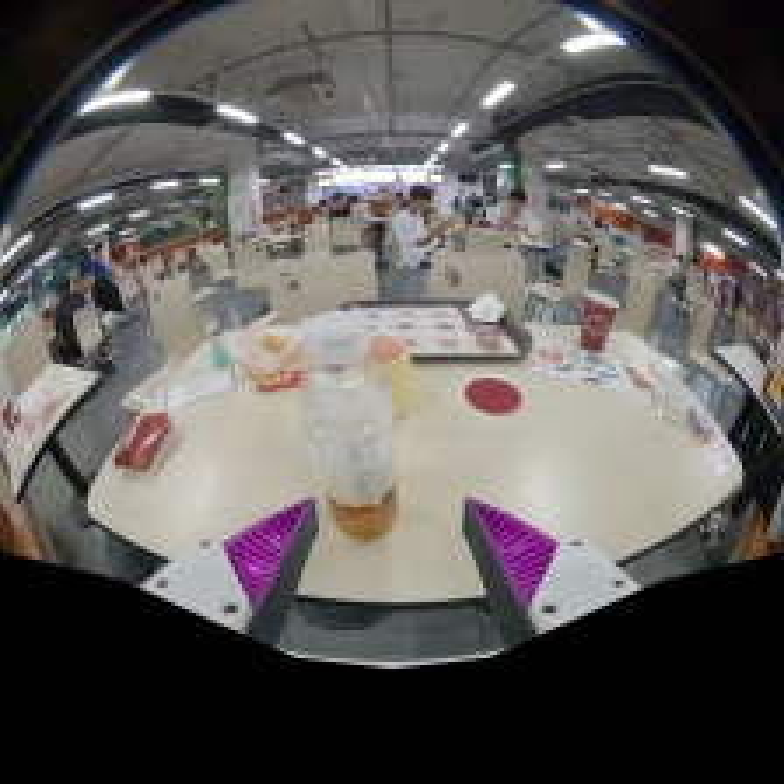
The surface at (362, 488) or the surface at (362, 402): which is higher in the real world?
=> The surface at (362, 402)
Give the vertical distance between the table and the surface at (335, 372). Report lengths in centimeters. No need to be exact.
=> About 18cm
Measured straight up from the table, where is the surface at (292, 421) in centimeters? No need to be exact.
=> About 0cm
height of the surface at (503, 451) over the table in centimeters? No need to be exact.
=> About 0cm
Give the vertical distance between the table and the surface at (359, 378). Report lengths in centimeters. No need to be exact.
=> About 17cm
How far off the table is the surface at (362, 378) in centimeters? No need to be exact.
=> About 17cm
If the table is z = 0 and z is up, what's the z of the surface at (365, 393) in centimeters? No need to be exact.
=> About 16cm
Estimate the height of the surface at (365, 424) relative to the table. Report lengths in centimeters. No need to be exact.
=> About 15cm
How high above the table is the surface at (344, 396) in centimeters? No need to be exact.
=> About 17cm
